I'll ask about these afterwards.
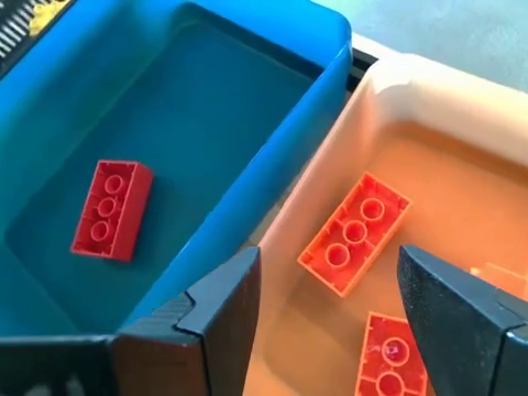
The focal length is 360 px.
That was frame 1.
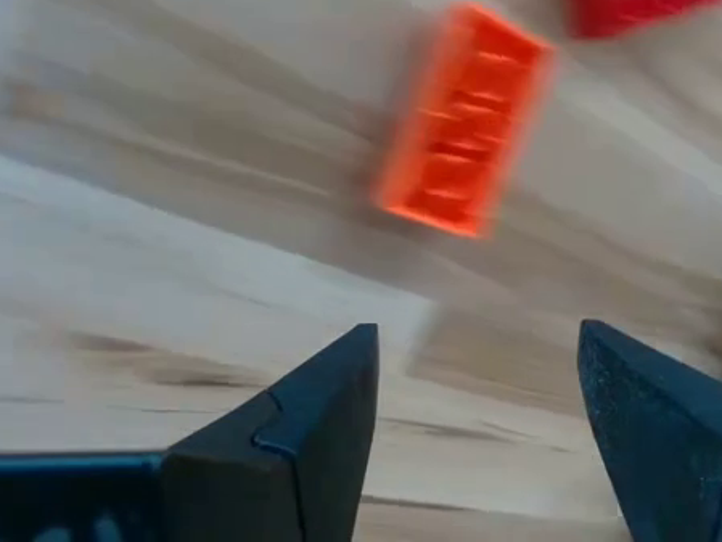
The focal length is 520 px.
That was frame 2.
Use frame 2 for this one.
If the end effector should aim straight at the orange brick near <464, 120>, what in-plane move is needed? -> Shift it 1 millimeter to the left and 38 millimeters up.
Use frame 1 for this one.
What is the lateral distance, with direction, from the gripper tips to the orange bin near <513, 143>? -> 108 millimeters to the right to line up with the orange bin near <513, 143>.
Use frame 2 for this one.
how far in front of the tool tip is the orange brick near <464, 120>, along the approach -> 70 millimeters forward.
